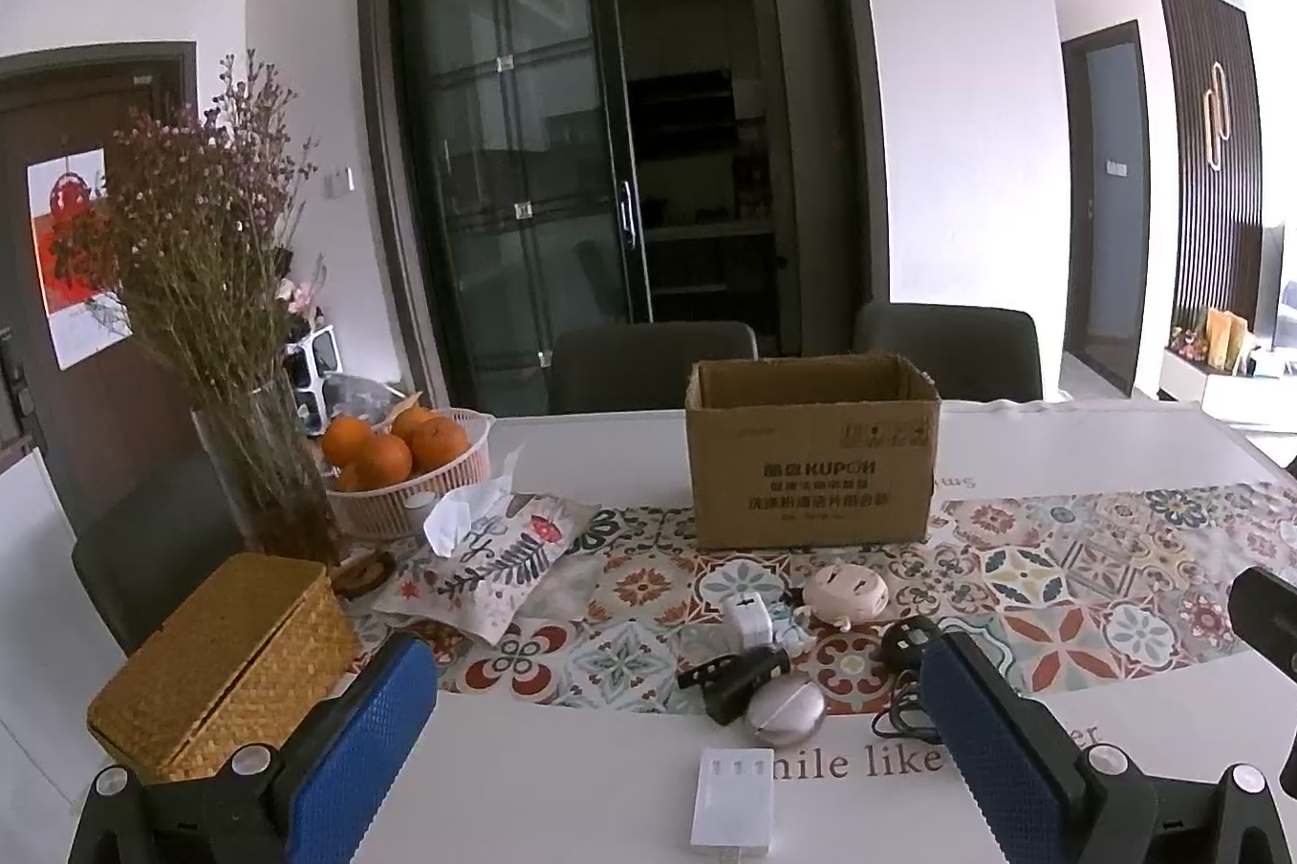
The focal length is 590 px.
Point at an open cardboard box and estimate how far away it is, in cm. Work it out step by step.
Location: (811, 465)
Endpoints: (688, 457), (936, 445)
Span in pixels = √((936 − 688)² + (457 − 445)²) = 248 px
Real span ≈ 23.0 cm
Depth = focal length × real span / span in pixels = 590 × 23.0 / 248 = 54.7 cm
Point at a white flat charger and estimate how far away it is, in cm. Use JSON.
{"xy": [734, 794], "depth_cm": 32.6}
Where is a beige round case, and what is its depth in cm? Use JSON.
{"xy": [843, 585], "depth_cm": 46.7}
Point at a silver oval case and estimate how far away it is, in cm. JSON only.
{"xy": [786, 709], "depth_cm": 36.9}
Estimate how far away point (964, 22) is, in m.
1.152
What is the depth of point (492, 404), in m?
2.072
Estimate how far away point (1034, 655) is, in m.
0.402
